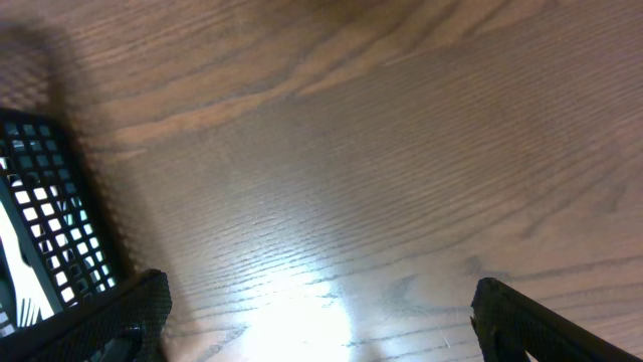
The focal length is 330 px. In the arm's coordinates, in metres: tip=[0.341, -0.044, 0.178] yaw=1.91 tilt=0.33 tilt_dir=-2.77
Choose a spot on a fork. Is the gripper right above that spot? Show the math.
Fork: at (32, 303)
Where the gripper would land: (321, 197)
Error right in the picture: about -0.261 m
Error up in the picture: about -0.099 m
Picture right, in the arm's axes = (cos(yaw), sin(yaw)) = (cos(1.91), sin(1.91)) = (-0.333, 0.943)
Picture up, in the arm's axes = (-sin(yaw), cos(yaw)) = (-0.943, -0.333)
Move = error right * picture right + error up * picture up = -0.261 * (-0.333, 0.943) + (-0.099) * (-0.943, -0.333) = (0.180, -0.213) m
New position = tip + move = (0.341, -0.044) + (0.180, -0.213) = (0.521, -0.257) m
Length of the move = sqrt(0.180^2 + (-0.213)^2) = 0.279 m
Lined up (within 0.02 m)? 0.279 >= 0.02, so no
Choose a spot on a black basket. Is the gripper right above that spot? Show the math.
Black basket: at (67, 247)
Where the gripper would land: (321, 197)
Error right in the picture: about -0.188 m
Error up in the picture: about -0.031 m
Picture right, in the arm's axes = (cos(yaw), sin(yaw)) = (cos(1.91), sin(1.91)) = (-0.333, 0.943)
Picture up, in the arm's axes = (-sin(yaw), cos(yaw)) = (-0.943, -0.333)
Move = error right * picture right + error up * picture up = -0.188 * (-0.333, 0.943) + (-0.031) * (-0.943, -0.333) = (0.092, -0.167) m
New position = tip + move = (0.341, -0.044) + (0.092, -0.167) = (0.433, -0.211) m
Length of the move = sqrt(0.092^2 + (-0.167)^2) = 0.191 m
Lined up (within 0.02 m)? 0.191 >= 0.02, so no
